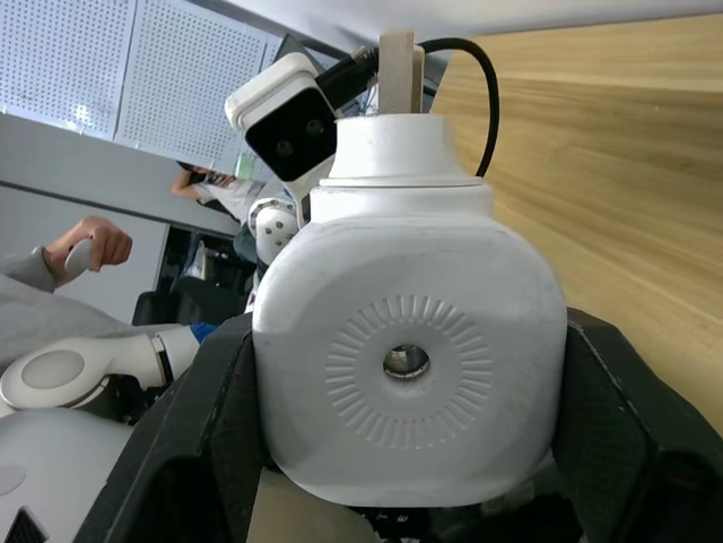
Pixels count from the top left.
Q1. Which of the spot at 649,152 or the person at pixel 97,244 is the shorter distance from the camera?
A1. Depth-wise, of the spot at 649,152 and the person at pixel 97,244, the nearer is the spot at 649,152.

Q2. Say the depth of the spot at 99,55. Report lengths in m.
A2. From where the picture was taken, the spot at 99,55 is about 1.125 m away.

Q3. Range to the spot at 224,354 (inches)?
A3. The range from the camera to the spot at 224,354 is 3.0 in.

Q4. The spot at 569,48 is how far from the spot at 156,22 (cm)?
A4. The real-world distance between the spot at 156,22 and the spot at 569,48 is approximately 107.9 cm.

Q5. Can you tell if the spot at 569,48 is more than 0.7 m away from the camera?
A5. No

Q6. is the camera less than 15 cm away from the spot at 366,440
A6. Yes

